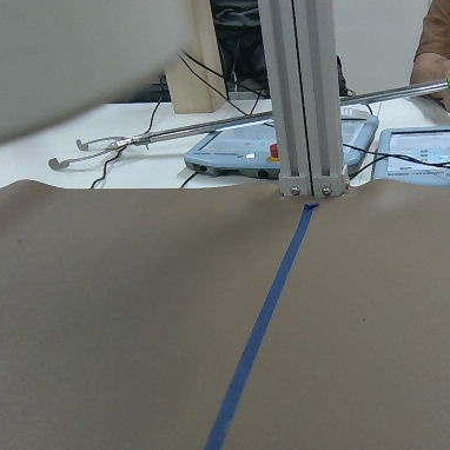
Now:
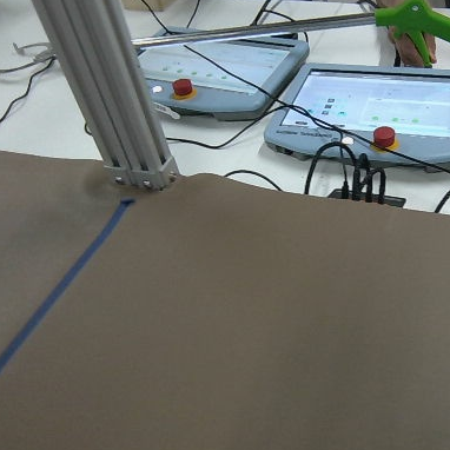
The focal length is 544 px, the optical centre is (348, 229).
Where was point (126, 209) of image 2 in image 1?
[313, 210]
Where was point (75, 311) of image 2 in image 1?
[312, 288]
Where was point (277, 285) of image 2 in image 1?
out of view
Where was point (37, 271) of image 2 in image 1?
[247, 264]
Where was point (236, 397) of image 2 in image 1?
out of view
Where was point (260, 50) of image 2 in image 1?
hidden
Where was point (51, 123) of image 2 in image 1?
hidden
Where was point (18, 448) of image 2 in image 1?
[326, 400]
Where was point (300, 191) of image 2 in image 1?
hidden
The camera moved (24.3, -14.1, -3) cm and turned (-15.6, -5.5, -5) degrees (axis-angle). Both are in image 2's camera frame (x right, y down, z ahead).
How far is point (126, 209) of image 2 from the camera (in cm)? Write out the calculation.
Match in image 1: (313, 210)
Lens distortion: small
Corrected for the turn = (313, 210) rotated by (15.6, 5.5, 5) degrees = (374, 56)
Shift in x = 374 − 126 = 248 px
Pixels from centre = 374 − 348 = 26 px
Depth = (focal length × move right − pixels from centre × move ahead) / shift = (544 × 24.3 − 26 × (-3)) / 248 = (13219.2 − (-78)) / 248 = 13297.2 / 248 = 53.6 cm
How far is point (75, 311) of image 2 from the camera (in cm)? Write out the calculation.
Match in image 1: (312, 288)
Lens distortion: small
Corrected for the turn = (312, 288) rotated by (15.6, 5.5, 5) degrees = (366, 138)
Shift in x = 366 − 75 = 291 px
Pixels from centre = 366 − 348 = 18 px
Depth = (focal length × move right − pixels from centre × move ahead) / shift = (544 × 24.3 − 18 × (-3)) / 291 = (13219.2 − (-54)) / 291 = 13273.2 / 291 = 45.6 cm
